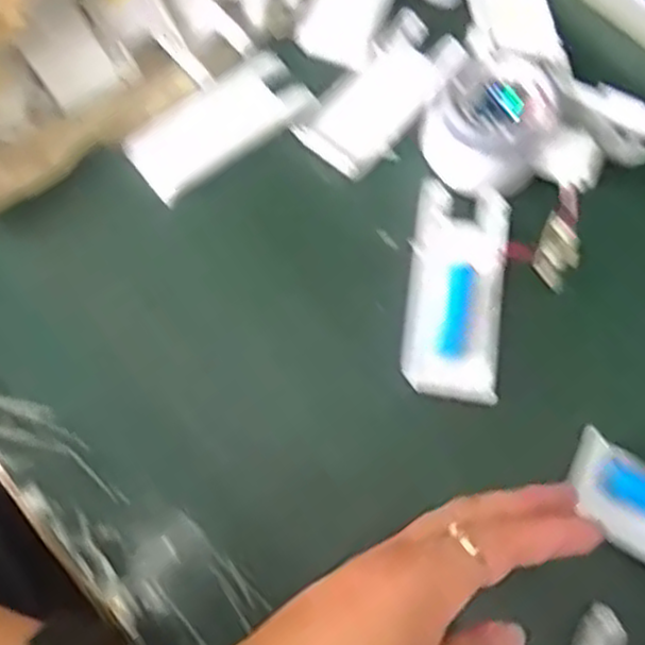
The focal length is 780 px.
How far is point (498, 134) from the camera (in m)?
0.374
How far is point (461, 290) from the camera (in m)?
0.380
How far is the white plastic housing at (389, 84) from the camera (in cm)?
42.6
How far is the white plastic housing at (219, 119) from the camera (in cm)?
42.3
